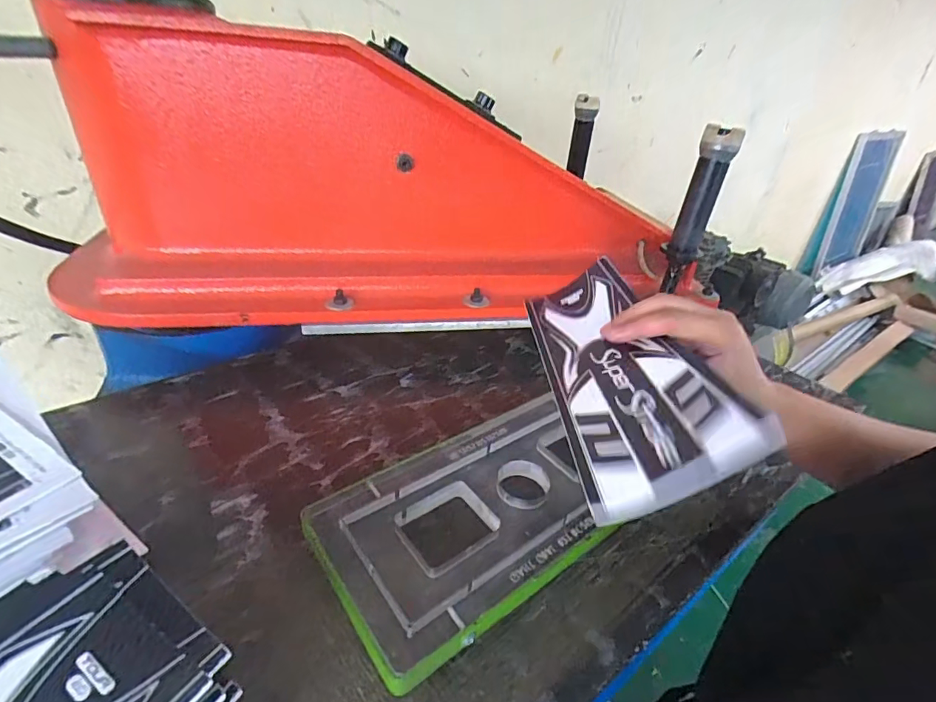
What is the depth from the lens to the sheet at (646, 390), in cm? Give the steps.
Edge pixels: (599, 258), (707, 488)
Actual span across the line of sight ~ 17.4 cm
Apparent span = sqrt((707 - 599)**2 + (488 - 258)**2) = 254 px
Focal length ~ 480 px
Distance from the camera = focal length * actual span / apparent span = 480 * 17.4 / 254 = 32.9 cm
